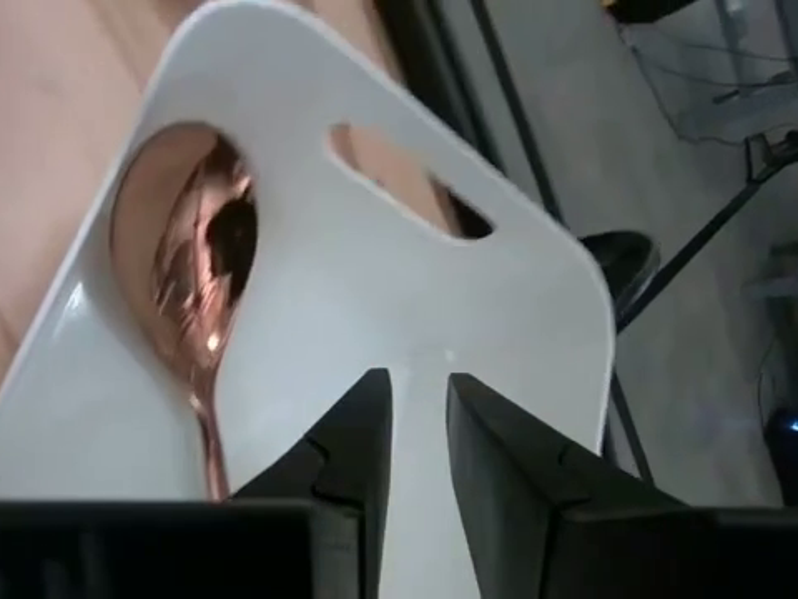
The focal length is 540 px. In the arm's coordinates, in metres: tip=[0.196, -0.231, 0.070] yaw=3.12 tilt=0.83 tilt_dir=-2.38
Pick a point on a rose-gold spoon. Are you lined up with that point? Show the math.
Rose-gold spoon: pixel (197, 301)
Going straight down, the gripper lands at: (246, 396)
Offset right in the picture ≈ -0.027 m
Offset up in the picture ≈ 0.023 m
Picture right, in the arm's axes = (cos(yaw), sin(yaw)) = (cos(3.12), sin(3.12)) = (-1.000, 0.022)
Picture up, in the arm's axes = (-sin(yaw), cos(yaw)) = (-0.022, -1.000)
Move = offset right × picture right + offset up × picture up = -0.027 × (-1.000, 0.022) + 0.023 × (-0.022, -1.000) = (0.026, -0.024) m
Target = tip + move = (0.196, -0.231) + (0.026, -0.024) = (0.222, -0.255) m
Length of the move = √(0.026² + (-0.024)²) = 0.035 m
Lined up (within 0.02 m)? 0.035 ≥ 0.02, so no
